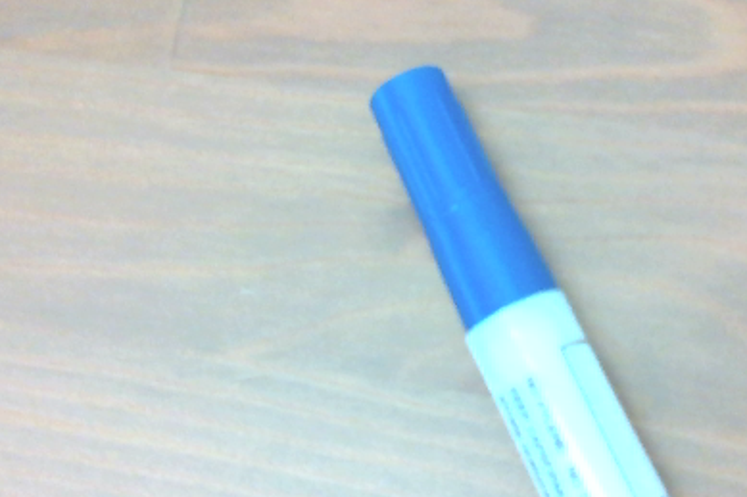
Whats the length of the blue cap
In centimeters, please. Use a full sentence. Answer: From one end to the other, the blue cap is roughly 3.9 centimeters.
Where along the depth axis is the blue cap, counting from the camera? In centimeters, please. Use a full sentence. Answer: The camera sees the blue cap at a depth of 16.8 centimeters.
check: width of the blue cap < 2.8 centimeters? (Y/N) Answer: Y
